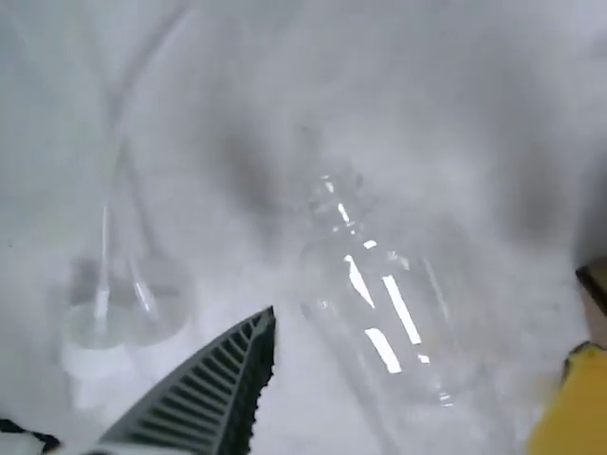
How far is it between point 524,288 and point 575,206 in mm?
32

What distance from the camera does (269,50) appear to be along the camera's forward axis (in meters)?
0.113

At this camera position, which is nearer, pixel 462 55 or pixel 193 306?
pixel 462 55

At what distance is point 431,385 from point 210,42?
0.147 metres

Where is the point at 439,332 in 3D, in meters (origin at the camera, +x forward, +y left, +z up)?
(0.158, -0.050, -0.037)

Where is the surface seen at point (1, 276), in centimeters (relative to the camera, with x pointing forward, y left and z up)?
(16.6, 11.7, -1.7)

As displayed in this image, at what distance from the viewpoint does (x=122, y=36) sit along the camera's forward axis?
4.52 inches

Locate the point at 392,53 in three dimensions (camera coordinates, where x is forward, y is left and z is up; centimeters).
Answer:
(11.1, -2.3, 4.6)

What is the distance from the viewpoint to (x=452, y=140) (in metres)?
0.121

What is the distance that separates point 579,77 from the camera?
0.109m

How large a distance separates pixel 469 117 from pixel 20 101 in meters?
0.130

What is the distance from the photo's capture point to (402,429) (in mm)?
189

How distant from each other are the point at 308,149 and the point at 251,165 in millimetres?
18

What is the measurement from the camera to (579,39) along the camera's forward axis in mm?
105

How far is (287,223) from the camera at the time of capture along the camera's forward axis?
0.140 meters

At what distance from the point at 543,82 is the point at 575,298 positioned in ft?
0.246

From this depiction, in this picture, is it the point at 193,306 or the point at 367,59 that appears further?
the point at 193,306

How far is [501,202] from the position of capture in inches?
5.08

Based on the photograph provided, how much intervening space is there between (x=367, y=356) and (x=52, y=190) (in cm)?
12.8

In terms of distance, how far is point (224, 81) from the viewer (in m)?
0.119
